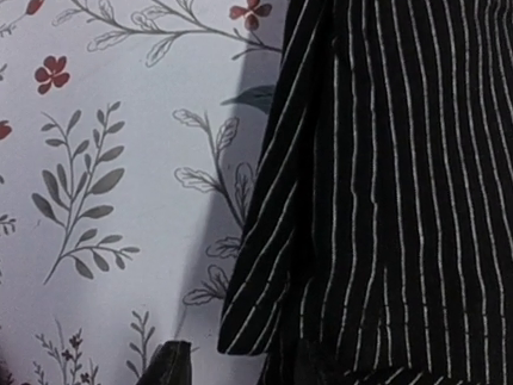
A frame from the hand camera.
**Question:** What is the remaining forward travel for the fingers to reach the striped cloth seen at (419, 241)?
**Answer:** 2.1 centimetres.

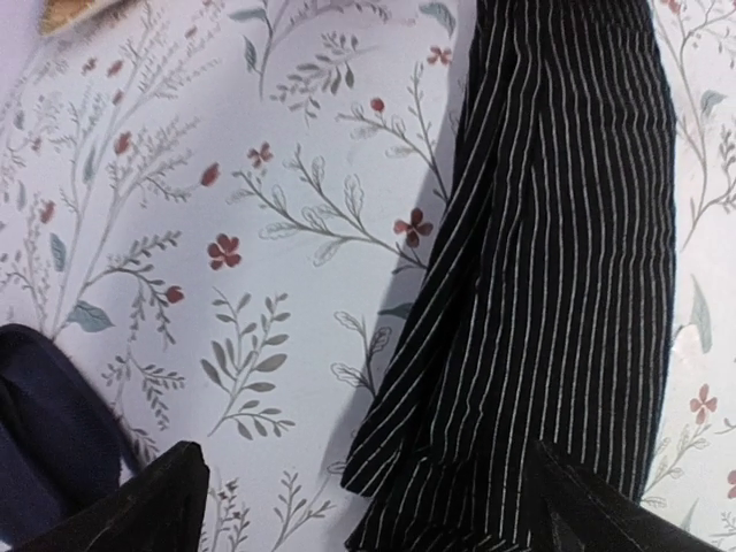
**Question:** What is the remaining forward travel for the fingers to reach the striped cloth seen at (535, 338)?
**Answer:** 3.1 centimetres.

